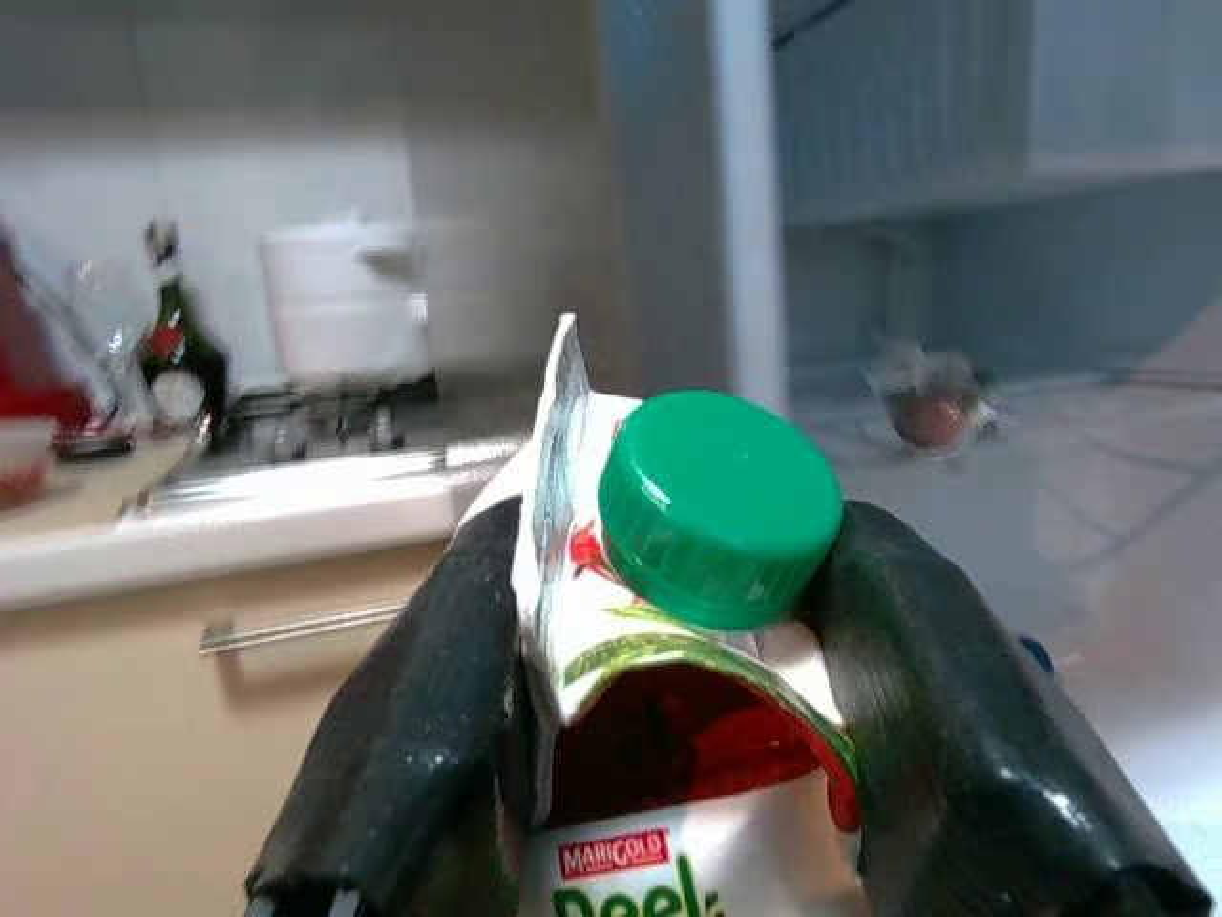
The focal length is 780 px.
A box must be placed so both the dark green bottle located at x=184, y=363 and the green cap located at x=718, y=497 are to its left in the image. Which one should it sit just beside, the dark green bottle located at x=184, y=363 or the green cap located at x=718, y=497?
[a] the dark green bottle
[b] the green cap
b
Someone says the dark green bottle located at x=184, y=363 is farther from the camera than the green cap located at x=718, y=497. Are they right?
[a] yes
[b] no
a
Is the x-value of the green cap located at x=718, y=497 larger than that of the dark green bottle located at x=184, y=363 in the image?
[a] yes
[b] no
a
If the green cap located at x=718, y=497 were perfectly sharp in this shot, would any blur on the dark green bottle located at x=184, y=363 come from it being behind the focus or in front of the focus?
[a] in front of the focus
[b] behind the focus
b
